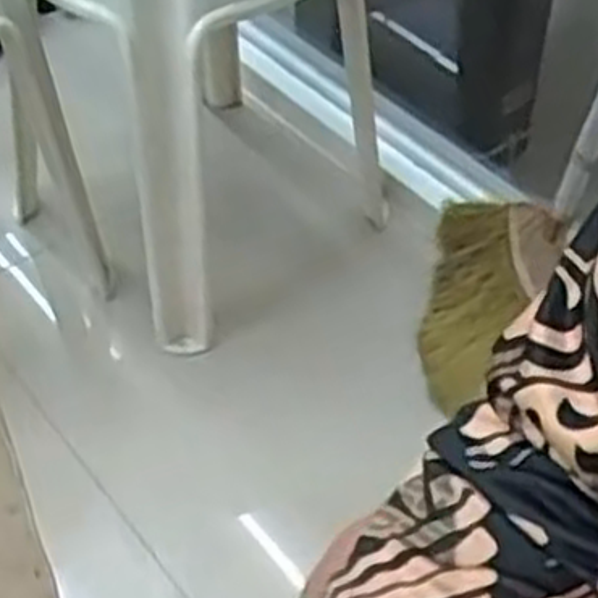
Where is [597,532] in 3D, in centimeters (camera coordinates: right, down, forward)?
(8.7, 6.8, 34.3)

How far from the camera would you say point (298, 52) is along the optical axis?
148.3cm

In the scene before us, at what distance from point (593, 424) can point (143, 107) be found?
78.1 cm

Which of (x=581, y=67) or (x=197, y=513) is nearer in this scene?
(x=197, y=513)

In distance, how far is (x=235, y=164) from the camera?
4.684 feet

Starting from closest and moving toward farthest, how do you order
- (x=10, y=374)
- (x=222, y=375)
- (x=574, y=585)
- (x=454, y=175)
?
(x=574, y=585) < (x=10, y=374) < (x=222, y=375) < (x=454, y=175)

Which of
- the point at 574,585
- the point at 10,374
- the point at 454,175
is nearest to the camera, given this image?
the point at 574,585

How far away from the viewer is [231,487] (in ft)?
4.170

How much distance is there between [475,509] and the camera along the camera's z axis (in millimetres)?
352

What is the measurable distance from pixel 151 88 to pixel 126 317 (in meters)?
0.315

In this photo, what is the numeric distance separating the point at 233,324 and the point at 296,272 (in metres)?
0.094

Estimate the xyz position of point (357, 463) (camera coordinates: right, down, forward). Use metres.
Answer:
(0.067, 0.185, 1.316)

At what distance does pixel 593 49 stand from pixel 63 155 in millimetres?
746

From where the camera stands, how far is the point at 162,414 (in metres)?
1.235

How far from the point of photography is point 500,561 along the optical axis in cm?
34.3

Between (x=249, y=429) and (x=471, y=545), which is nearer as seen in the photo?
(x=471, y=545)

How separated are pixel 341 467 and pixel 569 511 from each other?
968mm

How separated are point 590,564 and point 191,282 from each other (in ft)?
2.984

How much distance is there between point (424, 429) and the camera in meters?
1.337

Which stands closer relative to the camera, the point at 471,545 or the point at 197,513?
the point at 471,545

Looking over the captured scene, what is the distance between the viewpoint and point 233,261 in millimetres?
1245

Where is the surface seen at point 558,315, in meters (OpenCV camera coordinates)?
(0.082, 0.005, 0.365)

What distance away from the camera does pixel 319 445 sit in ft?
4.269
